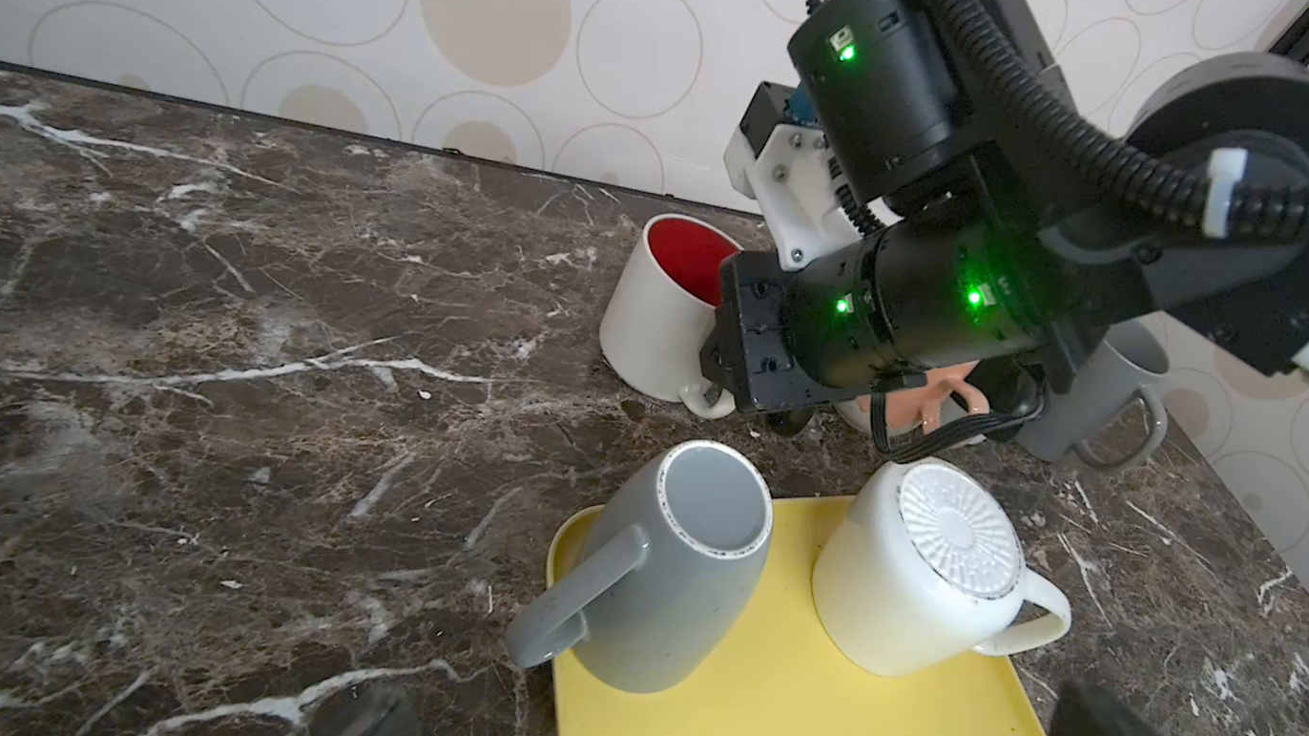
How long do you think the grey mug near (645, 605) is? Round it. -> Around 12 centimeters long.
How much is the distance from the grey mug near (645, 605) to the white mug near (925, 581)? Round it. -> About 13 centimeters.
Estimate how far from the lens the white mug near (925, 581) is. Round it. -> Maybe 30 centimeters.
